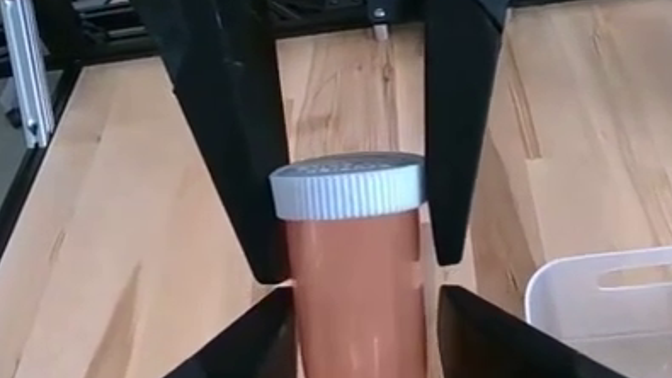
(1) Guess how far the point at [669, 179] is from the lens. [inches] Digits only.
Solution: 14.3
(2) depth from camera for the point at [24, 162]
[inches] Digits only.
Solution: 19.0
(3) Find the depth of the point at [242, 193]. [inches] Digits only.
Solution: 3.7
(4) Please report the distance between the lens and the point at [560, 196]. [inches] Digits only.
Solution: 14.6
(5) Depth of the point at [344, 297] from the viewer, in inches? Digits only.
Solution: 3.6
